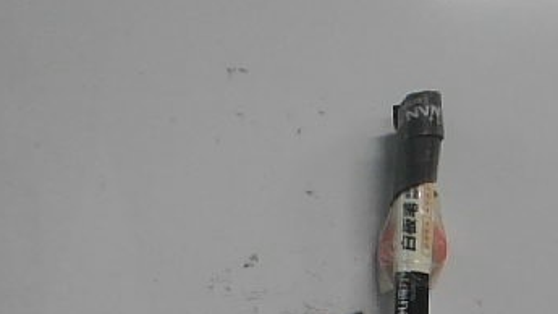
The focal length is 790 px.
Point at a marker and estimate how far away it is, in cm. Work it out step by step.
Pixel: (413, 245)
Edges: (379, 254), (445, 254)
Span in the image = 445 - 379 = 66 px
Actual span ≈ 2.8 cm
Depth = focal length * actual span / span in the image = 790 * 2.8 / 66 = 33.5 cm
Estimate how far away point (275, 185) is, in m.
0.359
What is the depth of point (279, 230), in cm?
35.4
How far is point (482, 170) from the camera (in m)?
0.359
